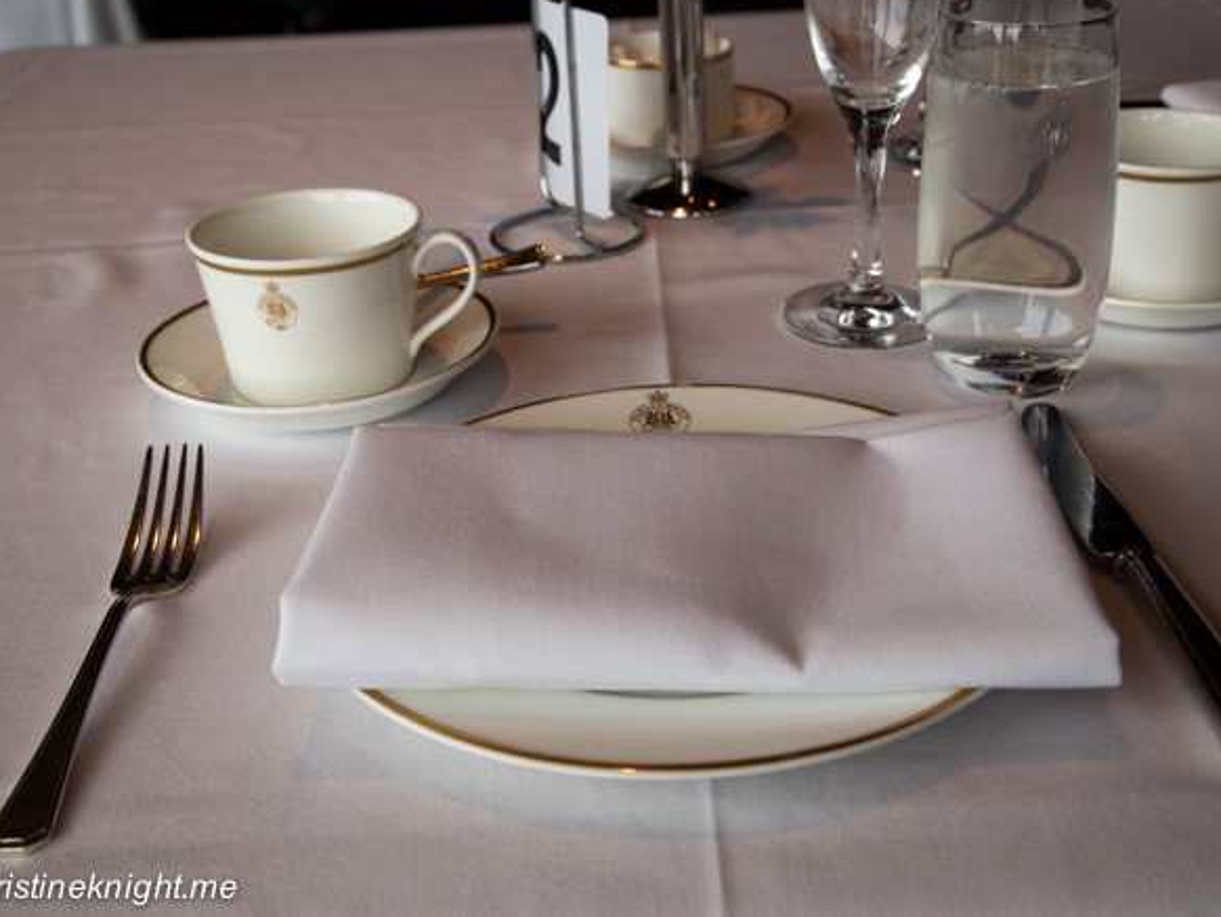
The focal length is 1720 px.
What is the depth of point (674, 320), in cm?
79.2
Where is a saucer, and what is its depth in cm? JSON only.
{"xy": [210, 389], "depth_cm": 71.2}
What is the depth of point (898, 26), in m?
0.71
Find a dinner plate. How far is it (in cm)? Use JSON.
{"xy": [670, 714], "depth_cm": 49.3}
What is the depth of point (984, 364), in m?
0.70
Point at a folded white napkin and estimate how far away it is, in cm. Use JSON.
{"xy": [695, 563], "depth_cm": 51.6}
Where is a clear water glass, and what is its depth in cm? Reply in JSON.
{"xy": [1020, 185], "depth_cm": 64.2}
